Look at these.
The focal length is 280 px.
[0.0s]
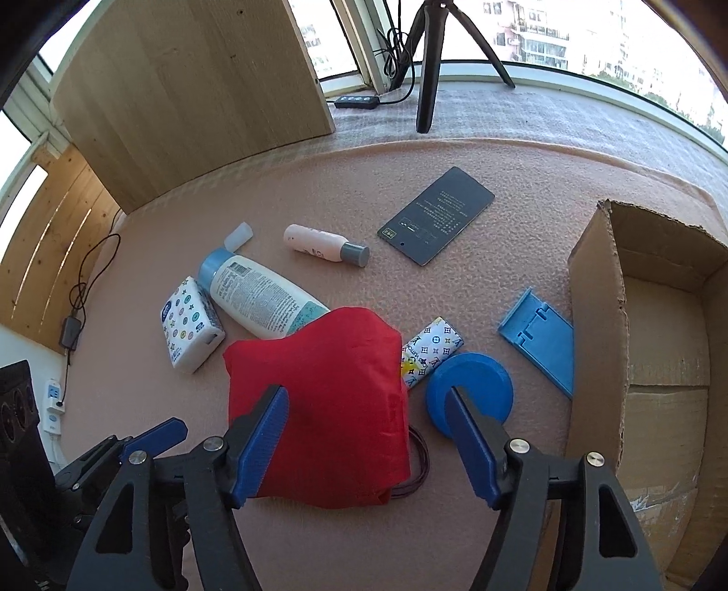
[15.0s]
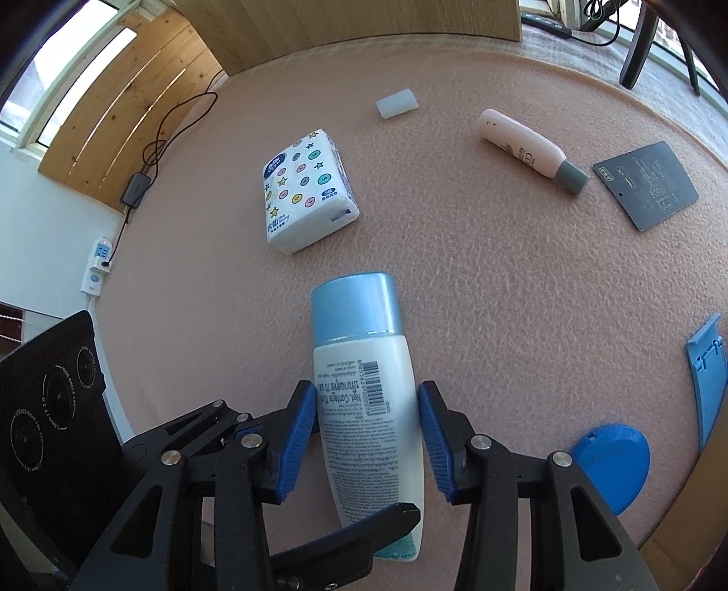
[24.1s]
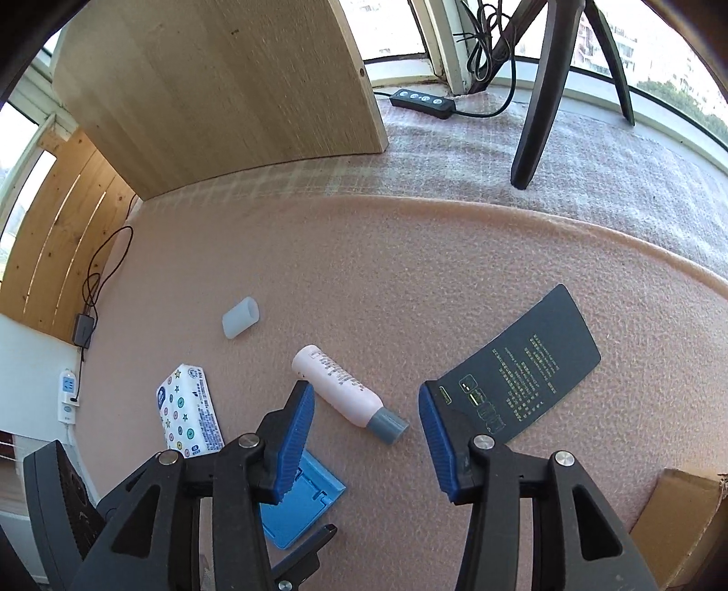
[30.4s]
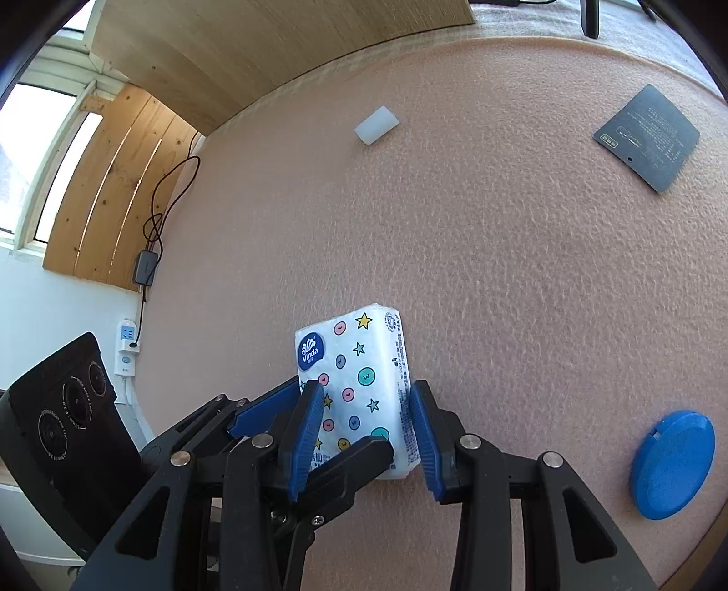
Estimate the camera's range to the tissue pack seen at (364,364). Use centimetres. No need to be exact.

11 cm.

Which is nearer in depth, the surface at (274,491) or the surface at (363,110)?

The surface at (274,491).

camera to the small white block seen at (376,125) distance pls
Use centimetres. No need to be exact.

16 cm.

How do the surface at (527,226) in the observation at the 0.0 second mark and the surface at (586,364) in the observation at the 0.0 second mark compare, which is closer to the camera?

The surface at (586,364) in the observation at the 0.0 second mark.

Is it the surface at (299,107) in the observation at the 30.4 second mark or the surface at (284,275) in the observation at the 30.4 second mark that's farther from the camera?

The surface at (299,107) in the observation at the 30.4 second mark.

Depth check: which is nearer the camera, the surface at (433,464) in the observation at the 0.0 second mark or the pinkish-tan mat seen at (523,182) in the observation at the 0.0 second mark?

The surface at (433,464) in the observation at the 0.0 second mark.

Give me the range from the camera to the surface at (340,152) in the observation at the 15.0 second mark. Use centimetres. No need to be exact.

17 cm.

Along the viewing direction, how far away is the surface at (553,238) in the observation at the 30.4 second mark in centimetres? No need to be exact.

10 cm.

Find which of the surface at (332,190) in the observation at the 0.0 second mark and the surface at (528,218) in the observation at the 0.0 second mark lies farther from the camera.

The surface at (332,190) in the observation at the 0.0 second mark.

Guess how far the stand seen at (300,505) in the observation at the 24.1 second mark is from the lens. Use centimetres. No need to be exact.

13 cm.

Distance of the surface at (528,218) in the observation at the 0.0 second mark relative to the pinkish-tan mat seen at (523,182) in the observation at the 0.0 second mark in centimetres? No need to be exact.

4 cm.

